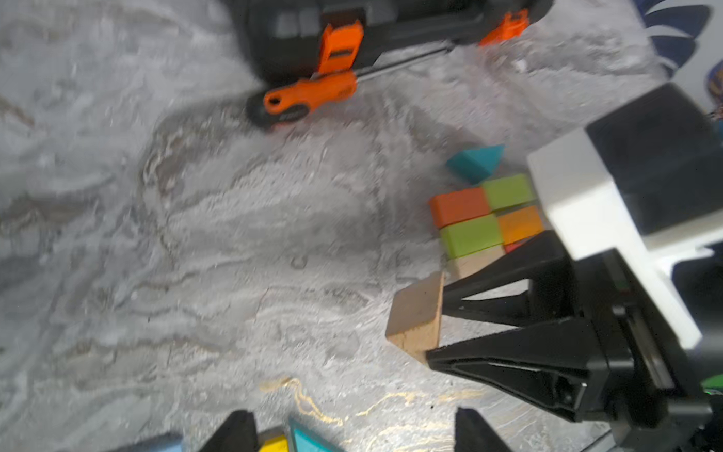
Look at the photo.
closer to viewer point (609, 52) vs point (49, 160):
Point (49, 160)
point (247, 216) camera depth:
29 centimetres
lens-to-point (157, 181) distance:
28 centimetres
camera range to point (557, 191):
12 centimetres
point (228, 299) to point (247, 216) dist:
7 centimetres
